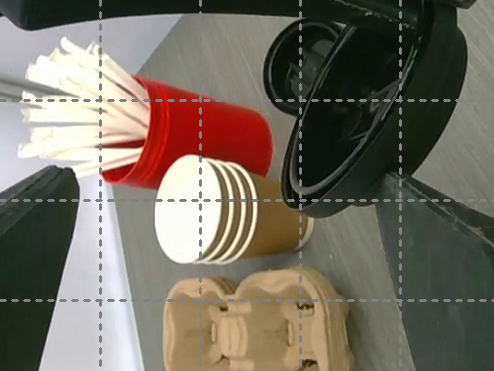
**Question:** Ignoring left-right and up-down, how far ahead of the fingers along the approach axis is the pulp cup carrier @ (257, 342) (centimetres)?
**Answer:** 5.7 centimetres

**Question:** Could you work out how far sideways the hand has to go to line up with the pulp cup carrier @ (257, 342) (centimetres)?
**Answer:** Right 2.0 centimetres

